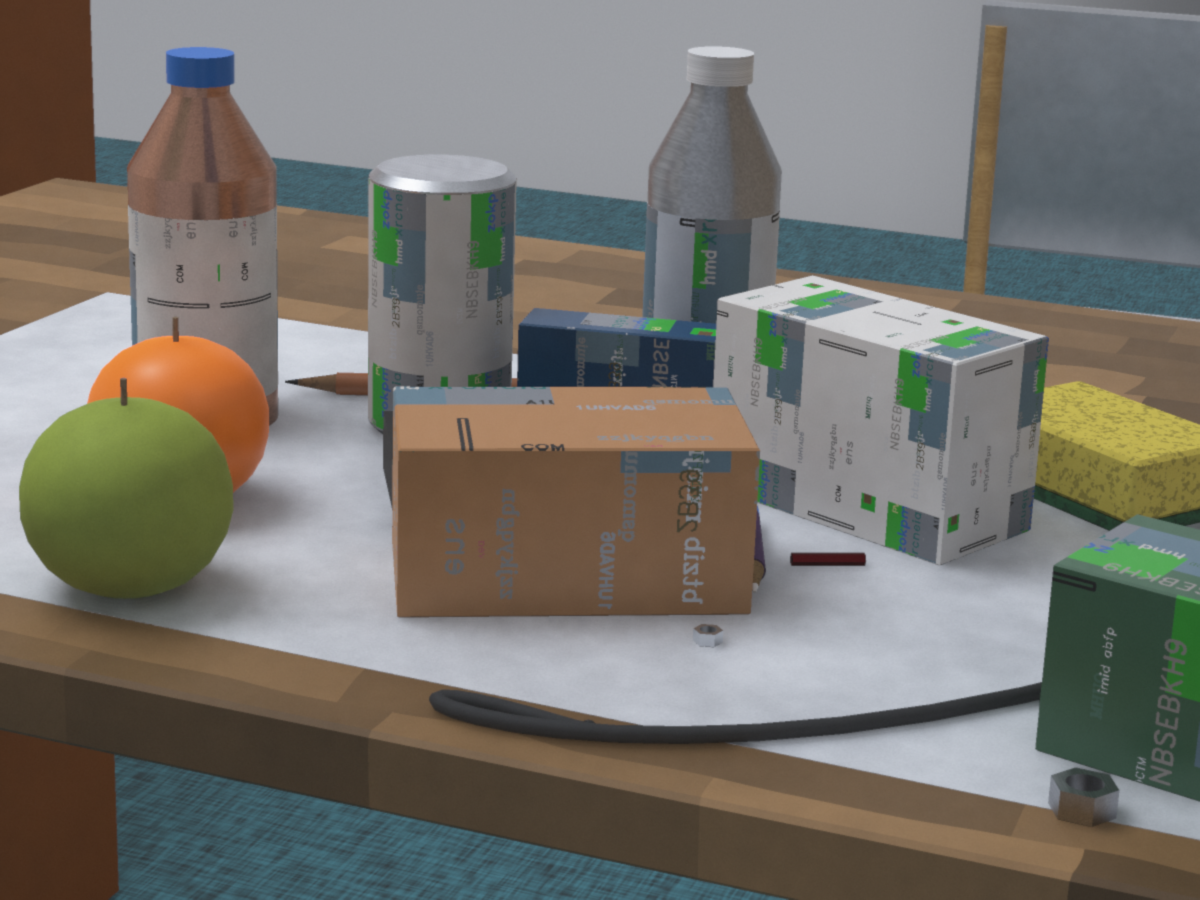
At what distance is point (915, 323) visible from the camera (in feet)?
3.321

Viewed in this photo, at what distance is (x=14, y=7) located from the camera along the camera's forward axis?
2.174 metres

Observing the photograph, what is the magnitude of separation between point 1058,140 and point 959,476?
7.391 ft

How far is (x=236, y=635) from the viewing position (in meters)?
0.894

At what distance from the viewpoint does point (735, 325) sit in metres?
1.037

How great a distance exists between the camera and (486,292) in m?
1.089

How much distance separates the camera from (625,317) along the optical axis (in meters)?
1.085

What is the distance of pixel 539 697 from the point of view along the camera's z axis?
33.52 inches

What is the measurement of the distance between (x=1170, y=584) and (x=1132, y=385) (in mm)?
464

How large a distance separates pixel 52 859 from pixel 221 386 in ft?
5.157

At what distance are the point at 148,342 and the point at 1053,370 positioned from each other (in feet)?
1.603

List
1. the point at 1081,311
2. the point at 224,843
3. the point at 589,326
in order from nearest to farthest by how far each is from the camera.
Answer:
the point at 589,326 < the point at 1081,311 < the point at 224,843

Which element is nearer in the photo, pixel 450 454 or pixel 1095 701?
pixel 1095 701

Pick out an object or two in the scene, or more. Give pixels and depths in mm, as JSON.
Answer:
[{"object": "nut", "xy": [1083, 797], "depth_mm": 770}]

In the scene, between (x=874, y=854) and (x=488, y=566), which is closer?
(x=874, y=854)

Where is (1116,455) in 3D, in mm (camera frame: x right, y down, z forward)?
(216, 2, 1021)

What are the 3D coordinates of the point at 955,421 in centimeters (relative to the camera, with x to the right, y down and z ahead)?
(14.1, -1.1, 96.7)

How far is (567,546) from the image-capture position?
2.994ft
